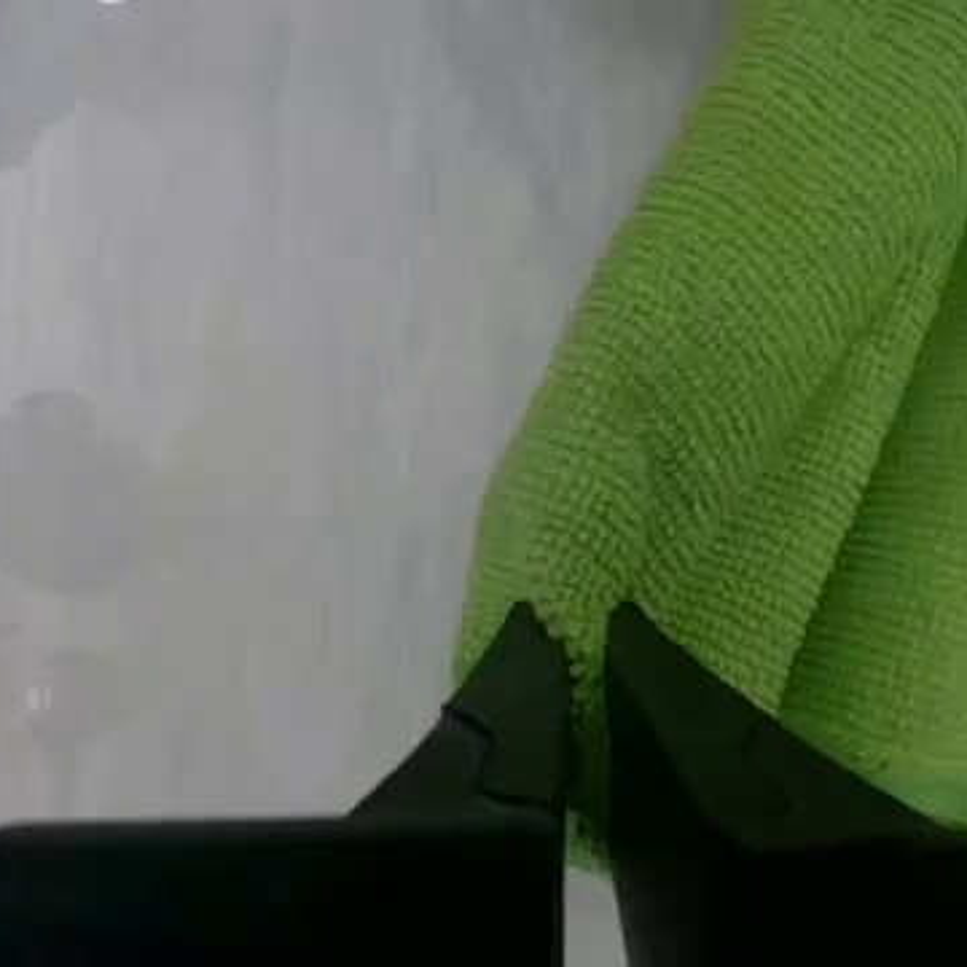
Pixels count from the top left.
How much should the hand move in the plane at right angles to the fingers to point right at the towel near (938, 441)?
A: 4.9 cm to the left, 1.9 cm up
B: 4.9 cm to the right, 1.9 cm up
B: 4.9 cm to the right, 1.9 cm up
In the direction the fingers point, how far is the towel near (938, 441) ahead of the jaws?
1.9 cm.
